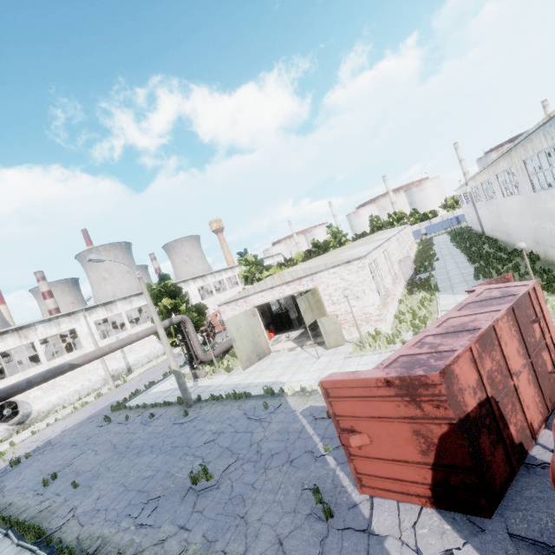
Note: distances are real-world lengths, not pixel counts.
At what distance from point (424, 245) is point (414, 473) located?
52.2m

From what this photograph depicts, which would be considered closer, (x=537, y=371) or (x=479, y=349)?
(x=479, y=349)

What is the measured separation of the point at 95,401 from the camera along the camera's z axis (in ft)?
91.7

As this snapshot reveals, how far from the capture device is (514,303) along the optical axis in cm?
717

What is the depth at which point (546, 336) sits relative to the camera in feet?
25.4

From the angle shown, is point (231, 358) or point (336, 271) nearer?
point (336, 271)

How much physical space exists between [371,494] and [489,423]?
3.26 meters

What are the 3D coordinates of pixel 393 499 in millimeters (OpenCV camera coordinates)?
(2725, 5235, 6531)

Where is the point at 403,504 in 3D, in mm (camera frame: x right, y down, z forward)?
(2897, 5206, 6371)

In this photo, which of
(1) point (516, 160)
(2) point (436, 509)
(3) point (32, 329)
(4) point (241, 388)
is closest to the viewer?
(2) point (436, 509)

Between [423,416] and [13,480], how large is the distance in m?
22.9

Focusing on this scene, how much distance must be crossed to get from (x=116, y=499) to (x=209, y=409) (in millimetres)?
5631

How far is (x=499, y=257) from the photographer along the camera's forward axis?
23453 mm

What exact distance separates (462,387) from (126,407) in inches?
947

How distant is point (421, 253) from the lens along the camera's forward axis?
4366 cm

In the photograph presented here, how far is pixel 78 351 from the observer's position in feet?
107

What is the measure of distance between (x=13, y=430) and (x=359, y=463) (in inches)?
1371

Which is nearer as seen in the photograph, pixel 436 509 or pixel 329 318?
pixel 436 509

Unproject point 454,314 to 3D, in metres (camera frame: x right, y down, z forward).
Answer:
(4.99, 1.04, 7.80)

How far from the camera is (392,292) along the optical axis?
2167cm

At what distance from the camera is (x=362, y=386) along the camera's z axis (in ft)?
20.5

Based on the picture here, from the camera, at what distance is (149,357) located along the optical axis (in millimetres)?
39250

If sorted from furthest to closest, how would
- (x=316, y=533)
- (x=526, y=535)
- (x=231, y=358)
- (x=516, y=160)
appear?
(x=231, y=358)
(x=516, y=160)
(x=316, y=533)
(x=526, y=535)
